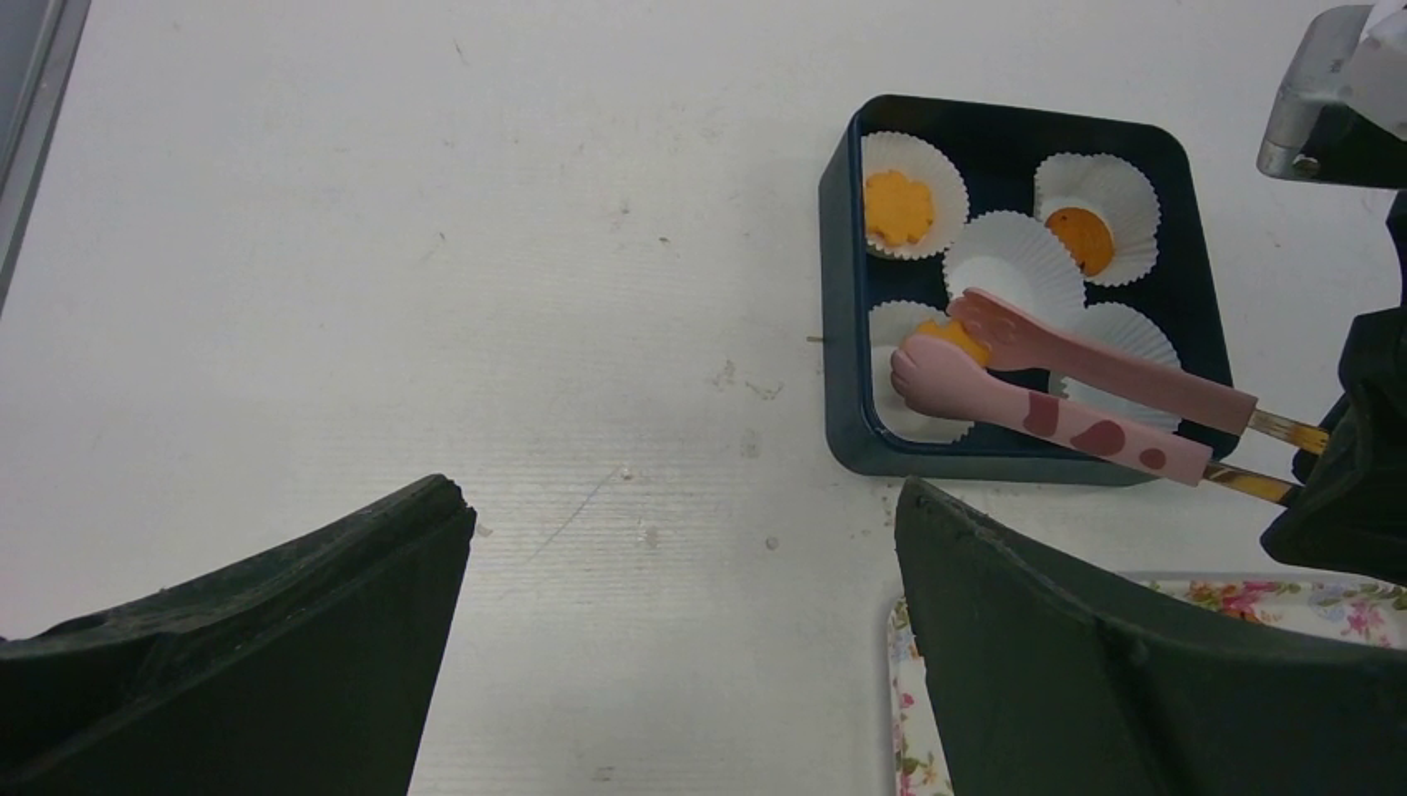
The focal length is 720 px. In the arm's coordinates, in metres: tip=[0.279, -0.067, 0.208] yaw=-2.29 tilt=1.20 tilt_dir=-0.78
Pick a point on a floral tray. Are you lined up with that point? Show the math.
Floral tray: pixel (1336, 609)
Where the gripper would land if it went straight down: (631, 571)
Error right in the image: about 0.368 m
Error up in the image: about -0.014 m
Image right, in the arm's axes = (cos(yaw), sin(yaw)) = (cos(-2.29), sin(-2.29)) = (-0.659, -0.752)
Image up, in the arm's axes = (-sin(yaw), cos(yaw)) = (0.752, -0.659)
Move = error right * image right + error up * image up = 0.368 * (-0.659, -0.752) + (-0.014) * (0.752, -0.659) = (-0.253, -0.268) m
Goal = tip + move = (0.279, -0.067) + (-0.253, -0.268) = (0.026, -0.335) m
Distance to move = sqrt((-0.253)^2 + (-0.268)^2) = 0.369 m
Lined up (within 0.02 m)? 0.369 >= 0.02, so no
